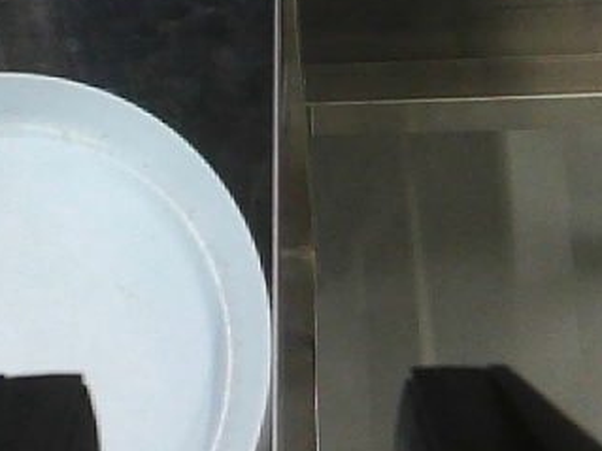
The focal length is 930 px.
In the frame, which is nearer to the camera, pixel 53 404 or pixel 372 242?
pixel 53 404

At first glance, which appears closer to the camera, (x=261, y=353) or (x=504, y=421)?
(x=504, y=421)

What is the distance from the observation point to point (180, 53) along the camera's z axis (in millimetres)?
318

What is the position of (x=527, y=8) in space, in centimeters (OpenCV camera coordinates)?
(19.0, -18.4, 81.0)

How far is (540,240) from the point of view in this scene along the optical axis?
112.1cm

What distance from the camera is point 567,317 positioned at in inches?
42.79

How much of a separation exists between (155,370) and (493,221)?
908mm

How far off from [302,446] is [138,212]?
0.087 meters

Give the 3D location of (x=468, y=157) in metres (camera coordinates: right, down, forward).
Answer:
(0.204, -0.084, 1.170)

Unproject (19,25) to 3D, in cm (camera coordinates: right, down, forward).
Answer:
(-10.0, -7.1, 32.6)

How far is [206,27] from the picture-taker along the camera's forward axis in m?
0.322

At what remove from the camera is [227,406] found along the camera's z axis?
260 mm

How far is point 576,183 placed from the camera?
114.5cm

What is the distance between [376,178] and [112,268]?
90.2cm

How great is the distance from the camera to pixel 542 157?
1161 mm

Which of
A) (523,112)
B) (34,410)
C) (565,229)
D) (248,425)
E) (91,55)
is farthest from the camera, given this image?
(565,229)

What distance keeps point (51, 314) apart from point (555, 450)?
0.678 ft

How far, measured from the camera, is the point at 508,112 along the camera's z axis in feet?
2.516

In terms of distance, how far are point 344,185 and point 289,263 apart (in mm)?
877

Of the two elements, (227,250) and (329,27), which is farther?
(329,27)

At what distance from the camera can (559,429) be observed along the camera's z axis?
97 millimetres

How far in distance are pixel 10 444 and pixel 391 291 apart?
3.372ft

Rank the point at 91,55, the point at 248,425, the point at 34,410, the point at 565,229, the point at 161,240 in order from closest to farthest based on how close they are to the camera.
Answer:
the point at 34,410
the point at 248,425
the point at 161,240
the point at 91,55
the point at 565,229
